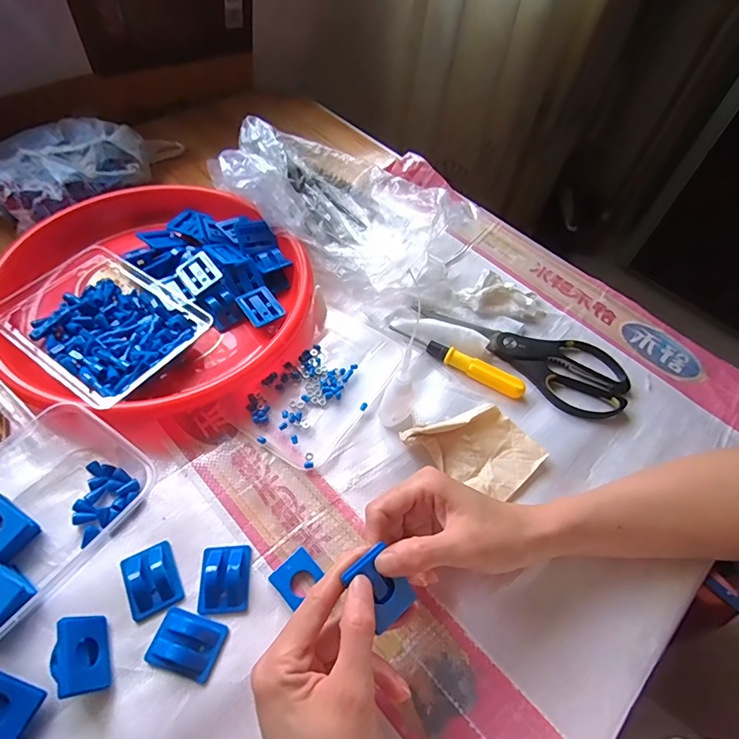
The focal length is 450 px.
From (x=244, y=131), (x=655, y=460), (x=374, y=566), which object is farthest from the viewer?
(x=244, y=131)

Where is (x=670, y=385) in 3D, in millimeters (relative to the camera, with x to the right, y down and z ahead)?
(312, 16, 466)

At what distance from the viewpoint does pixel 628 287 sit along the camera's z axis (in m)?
1.811

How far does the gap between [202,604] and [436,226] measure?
411 millimetres

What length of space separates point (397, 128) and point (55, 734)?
1175 millimetres

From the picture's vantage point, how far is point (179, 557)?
336mm

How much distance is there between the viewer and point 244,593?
1.052ft

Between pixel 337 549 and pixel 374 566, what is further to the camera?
pixel 337 549

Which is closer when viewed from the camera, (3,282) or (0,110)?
(3,282)

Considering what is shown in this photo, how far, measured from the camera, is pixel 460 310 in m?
0.492

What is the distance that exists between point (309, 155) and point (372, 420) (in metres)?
0.372

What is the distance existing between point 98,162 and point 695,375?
2.336 ft

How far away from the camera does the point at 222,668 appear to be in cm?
29.6

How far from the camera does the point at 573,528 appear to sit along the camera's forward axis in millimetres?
313

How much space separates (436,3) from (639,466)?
0.897m

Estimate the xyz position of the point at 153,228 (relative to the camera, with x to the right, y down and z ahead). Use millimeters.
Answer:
(-247, -161, 514)

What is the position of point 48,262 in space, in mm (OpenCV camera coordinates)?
(-329, -109, 461)

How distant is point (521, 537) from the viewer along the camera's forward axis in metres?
0.298

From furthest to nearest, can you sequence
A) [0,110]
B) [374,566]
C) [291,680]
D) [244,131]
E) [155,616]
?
[0,110], [244,131], [155,616], [374,566], [291,680]

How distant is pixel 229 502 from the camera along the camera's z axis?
14.14 inches

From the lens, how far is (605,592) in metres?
0.338

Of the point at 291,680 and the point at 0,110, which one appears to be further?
the point at 0,110

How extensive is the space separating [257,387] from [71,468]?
0.530 feet
